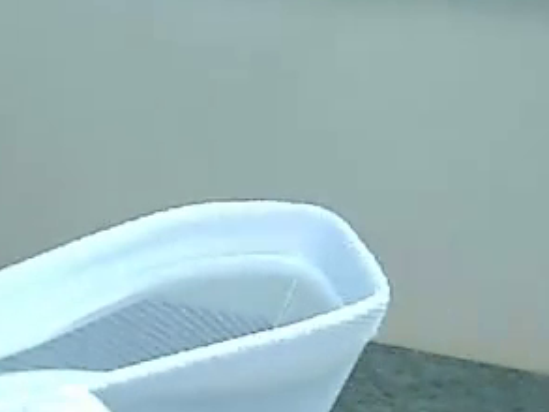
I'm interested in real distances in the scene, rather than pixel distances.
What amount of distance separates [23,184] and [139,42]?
0.405 ft

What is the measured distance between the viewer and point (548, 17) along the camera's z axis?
486 millimetres

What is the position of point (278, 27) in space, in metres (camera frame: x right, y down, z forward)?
(0.001, -0.102, 0.498)

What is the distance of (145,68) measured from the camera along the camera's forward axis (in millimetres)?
513

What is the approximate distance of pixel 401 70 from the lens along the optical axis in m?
0.50

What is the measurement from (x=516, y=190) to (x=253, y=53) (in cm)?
17.4

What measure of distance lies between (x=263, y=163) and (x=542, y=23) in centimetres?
17.1

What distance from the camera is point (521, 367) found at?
22.23 inches

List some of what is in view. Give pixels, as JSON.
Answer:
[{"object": "pouch", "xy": [167, 300]}]

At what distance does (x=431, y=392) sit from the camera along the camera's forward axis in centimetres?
49.3

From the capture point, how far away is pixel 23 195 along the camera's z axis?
54.6 centimetres

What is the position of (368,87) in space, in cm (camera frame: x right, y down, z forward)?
(5.3, -6.8, 50.8)

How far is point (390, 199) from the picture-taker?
0.53 meters

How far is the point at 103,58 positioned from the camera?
0.51m

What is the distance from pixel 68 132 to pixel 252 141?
0.382ft
